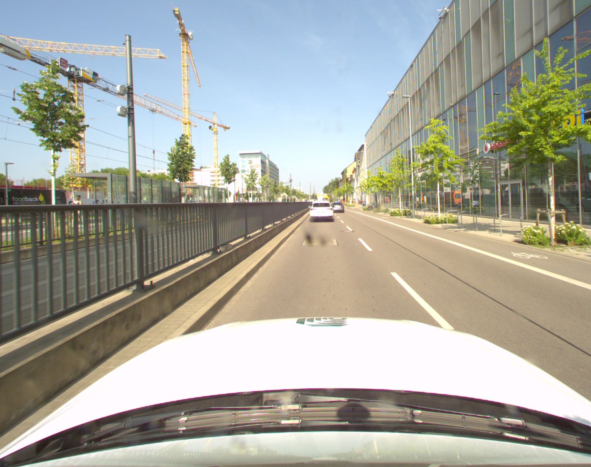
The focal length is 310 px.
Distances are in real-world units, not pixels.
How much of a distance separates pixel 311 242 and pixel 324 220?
520 inches

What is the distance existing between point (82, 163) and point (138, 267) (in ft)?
238

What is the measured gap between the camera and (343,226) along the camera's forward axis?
18.3 metres

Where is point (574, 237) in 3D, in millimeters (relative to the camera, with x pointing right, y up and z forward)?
(8938, -130, 9335)

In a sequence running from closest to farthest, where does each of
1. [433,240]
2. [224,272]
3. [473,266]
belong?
[224,272] < [473,266] < [433,240]

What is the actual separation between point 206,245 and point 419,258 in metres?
5.36

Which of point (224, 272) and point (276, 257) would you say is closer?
point (224, 272)

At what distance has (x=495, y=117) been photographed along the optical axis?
10887mm

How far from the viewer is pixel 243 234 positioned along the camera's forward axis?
847cm

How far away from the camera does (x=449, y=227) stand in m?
15.9

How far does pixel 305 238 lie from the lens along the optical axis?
41.7 ft

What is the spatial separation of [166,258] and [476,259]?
23.4 ft

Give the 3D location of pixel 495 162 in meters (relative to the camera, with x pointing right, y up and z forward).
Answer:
(12.99, 4.50, 18.72)

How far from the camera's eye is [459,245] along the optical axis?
10.0 m

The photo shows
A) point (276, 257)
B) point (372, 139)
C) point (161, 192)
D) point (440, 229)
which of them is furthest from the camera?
point (372, 139)

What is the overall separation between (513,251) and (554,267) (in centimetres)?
212

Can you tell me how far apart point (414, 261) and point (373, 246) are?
2.53 meters

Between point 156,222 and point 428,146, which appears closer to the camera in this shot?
point 156,222

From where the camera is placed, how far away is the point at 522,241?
10413 millimetres

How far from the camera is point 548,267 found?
6662 millimetres

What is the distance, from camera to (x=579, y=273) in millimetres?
6017

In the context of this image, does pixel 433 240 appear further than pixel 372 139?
No

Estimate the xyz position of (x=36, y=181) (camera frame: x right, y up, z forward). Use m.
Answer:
(-40.07, 8.25, 50.47)
